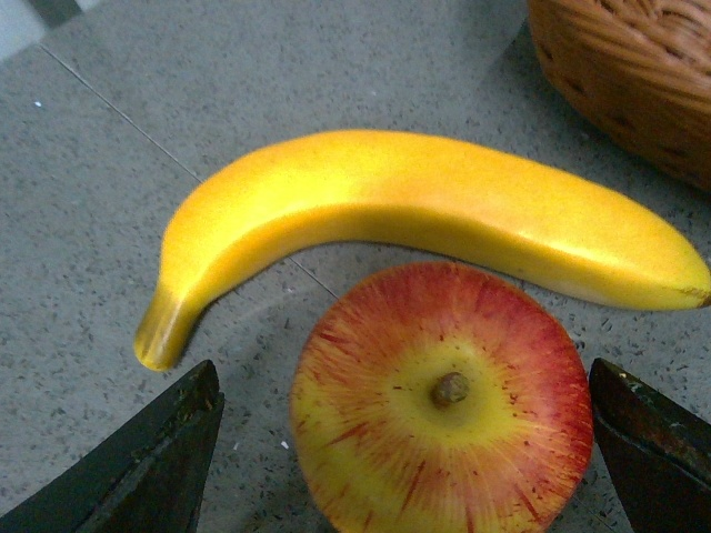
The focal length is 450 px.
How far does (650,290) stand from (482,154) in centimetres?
6.8

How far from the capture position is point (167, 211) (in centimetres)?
19.9

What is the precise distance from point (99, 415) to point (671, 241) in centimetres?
20.2

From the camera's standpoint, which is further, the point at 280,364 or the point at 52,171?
the point at 52,171

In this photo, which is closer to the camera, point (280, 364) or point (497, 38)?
point (280, 364)

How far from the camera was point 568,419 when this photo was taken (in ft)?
0.28

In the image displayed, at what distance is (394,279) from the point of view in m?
0.10

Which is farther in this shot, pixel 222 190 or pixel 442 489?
pixel 222 190

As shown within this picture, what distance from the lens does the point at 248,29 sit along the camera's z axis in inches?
10.06

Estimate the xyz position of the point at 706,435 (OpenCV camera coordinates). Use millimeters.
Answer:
(57, 27, 72)

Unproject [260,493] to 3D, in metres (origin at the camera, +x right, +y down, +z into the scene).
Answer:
(-0.031, 0.072, 0.143)

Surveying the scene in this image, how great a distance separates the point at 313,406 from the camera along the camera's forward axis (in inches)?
3.54

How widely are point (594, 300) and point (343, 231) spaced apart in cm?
9.2

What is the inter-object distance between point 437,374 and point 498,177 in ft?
0.27

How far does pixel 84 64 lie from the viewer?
0.25 meters

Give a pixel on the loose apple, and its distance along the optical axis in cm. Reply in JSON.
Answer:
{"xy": [444, 401], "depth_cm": 9.0}

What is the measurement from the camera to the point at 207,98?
231 mm

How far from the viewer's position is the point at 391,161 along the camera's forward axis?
0.503 feet
